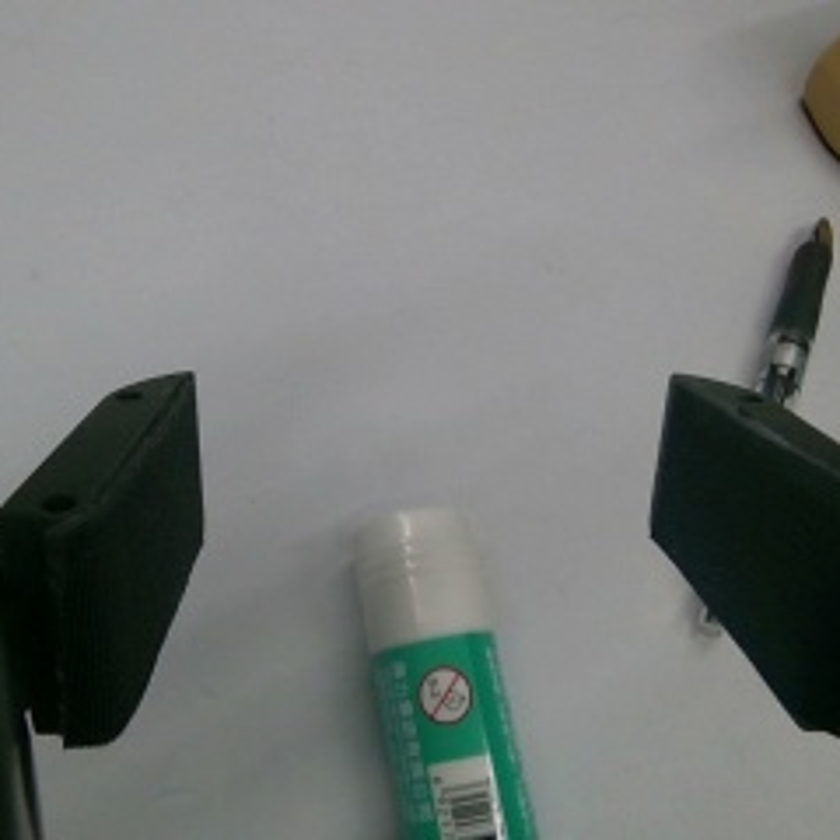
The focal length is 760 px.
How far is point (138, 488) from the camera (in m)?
0.082
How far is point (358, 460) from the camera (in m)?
0.180
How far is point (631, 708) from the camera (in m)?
0.169
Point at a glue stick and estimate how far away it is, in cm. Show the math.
Position in the image: (425, 603)
Edge pixels: (375, 694), (498, 669)
Size in the image = sqrt((498 - 375)^2 + (694 - 669)^2) = 126 px
True size: about 2.4 cm
Distance = focal length * true size / size in the image = 760 * 2.4 / 126 = 14.5 cm
